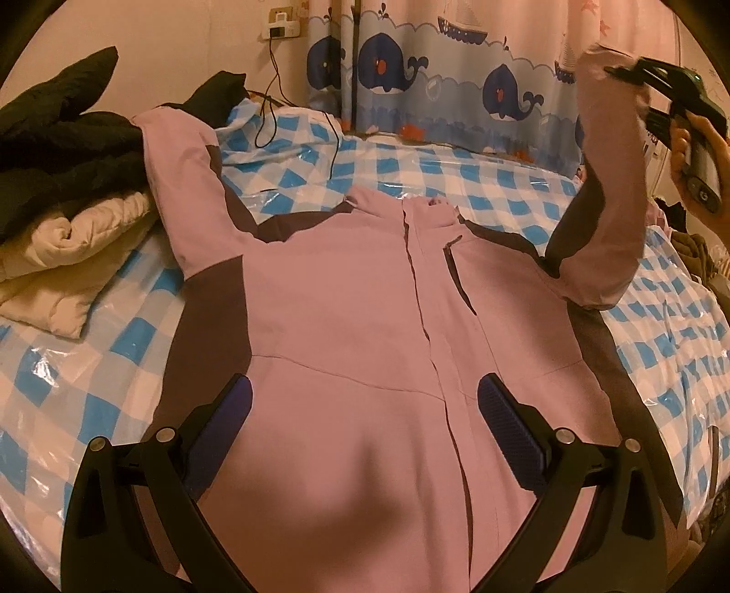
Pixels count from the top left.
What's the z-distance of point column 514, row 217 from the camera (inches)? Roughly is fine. It's 23 inches away.
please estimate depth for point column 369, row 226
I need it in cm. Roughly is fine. About 42 centimeters.
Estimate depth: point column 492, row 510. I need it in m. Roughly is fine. Its depth is about 0.16 meters.
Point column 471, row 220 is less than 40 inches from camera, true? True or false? true
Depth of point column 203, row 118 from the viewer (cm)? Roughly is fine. Maybe 41 centimeters.
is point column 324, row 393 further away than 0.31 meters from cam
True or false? false
